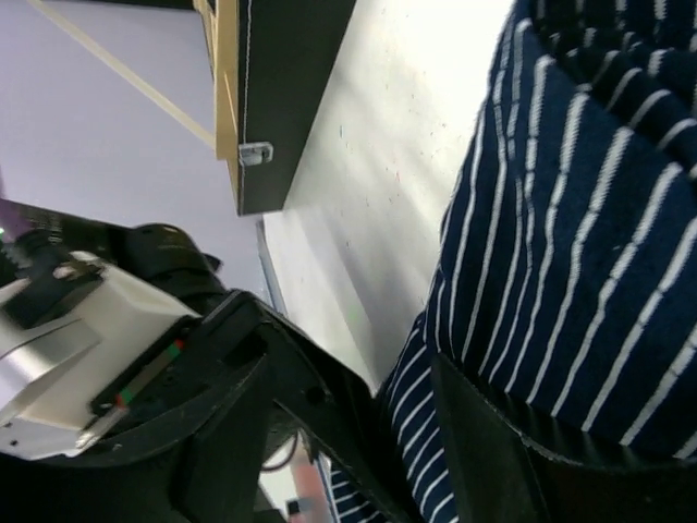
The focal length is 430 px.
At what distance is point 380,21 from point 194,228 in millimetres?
614

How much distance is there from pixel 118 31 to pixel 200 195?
0.798 feet

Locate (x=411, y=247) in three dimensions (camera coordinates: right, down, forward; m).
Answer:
(0.021, -0.008, 0.169)

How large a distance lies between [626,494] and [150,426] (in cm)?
6.9

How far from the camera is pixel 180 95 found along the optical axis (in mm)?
559

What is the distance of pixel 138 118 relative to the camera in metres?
0.563

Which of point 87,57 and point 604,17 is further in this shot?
point 87,57

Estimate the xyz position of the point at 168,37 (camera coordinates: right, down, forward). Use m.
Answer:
(-0.228, -0.279, 0.512)

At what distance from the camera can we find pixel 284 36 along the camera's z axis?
190mm

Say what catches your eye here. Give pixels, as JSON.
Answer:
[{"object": "striped cloth", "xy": [577, 218]}]

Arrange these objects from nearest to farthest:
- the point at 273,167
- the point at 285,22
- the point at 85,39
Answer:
the point at 285,22 → the point at 273,167 → the point at 85,39

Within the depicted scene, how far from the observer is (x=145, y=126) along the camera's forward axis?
57.3 centimetres

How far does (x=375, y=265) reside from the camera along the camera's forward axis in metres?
0.214

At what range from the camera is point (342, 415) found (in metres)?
0.171

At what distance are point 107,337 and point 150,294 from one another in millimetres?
19

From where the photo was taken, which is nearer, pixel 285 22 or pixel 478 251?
pixel 478 251

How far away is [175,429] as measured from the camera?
74mm

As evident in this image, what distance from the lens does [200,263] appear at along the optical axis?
0.231 m
